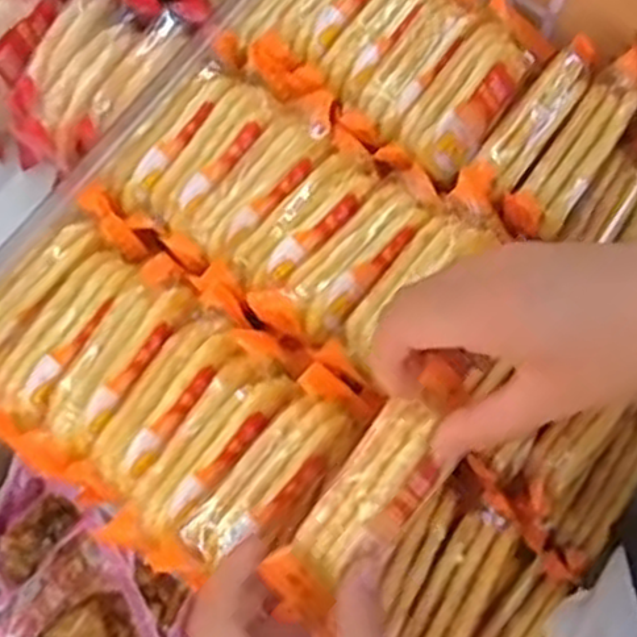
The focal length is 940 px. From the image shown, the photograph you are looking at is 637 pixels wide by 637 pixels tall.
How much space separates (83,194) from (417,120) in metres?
0.16

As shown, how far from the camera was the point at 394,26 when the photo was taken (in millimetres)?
436

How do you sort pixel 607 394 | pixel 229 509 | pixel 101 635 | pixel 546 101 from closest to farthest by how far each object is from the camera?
pixel 607 394 < pixel 229 509 < pixel 546 101 < pixel 101 635

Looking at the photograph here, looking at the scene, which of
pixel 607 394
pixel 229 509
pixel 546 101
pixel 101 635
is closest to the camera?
pixel 607 394

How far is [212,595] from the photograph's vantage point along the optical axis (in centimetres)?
35.4

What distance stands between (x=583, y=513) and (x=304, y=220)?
193 mm

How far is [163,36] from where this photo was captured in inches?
17.07

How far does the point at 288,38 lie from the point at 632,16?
16.6 centimetres

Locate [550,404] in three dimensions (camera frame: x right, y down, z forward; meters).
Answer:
(0.085, 0.031, 0.348)

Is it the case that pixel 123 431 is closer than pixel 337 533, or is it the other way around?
pixel 337 533

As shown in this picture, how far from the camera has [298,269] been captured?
419mm

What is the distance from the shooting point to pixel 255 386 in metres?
0.41

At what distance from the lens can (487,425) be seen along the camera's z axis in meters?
0.35

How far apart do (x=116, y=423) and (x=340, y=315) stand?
0.342ft

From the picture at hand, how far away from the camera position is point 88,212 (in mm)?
431

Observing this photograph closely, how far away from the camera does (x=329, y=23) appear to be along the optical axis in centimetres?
44.0

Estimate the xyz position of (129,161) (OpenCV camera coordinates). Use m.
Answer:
(-0.086, -0.073, 0.432)

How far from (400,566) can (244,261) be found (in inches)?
5.74

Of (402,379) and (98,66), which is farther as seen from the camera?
(98,66)

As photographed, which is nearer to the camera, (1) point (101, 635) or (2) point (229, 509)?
(2) point (229, 509)

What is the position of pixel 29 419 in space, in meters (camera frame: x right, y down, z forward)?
(-0.120, 0.040, 0.416)

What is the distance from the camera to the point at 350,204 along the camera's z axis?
42.6 cm

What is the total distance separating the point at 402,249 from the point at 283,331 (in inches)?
2.51
